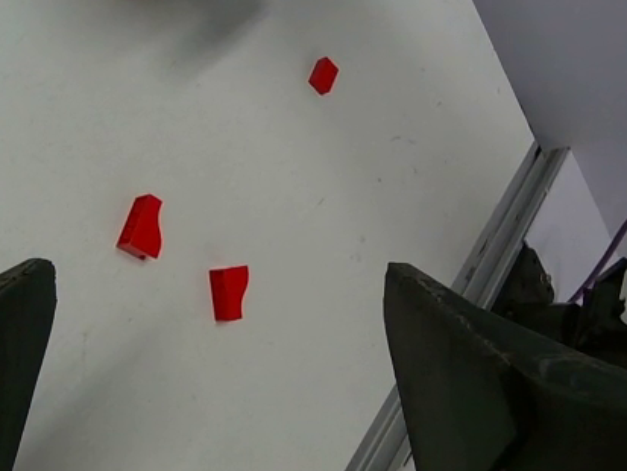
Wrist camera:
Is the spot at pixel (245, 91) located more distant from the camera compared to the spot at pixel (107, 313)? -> Yep
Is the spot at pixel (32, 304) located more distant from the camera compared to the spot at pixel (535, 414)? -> Yep
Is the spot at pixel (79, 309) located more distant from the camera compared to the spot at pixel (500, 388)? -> Yep
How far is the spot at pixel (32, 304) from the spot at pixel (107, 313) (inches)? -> About 7.6 inches
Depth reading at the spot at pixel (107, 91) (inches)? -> About 12.9 inches
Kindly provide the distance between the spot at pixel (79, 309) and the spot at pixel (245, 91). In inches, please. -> About 7.3 inches
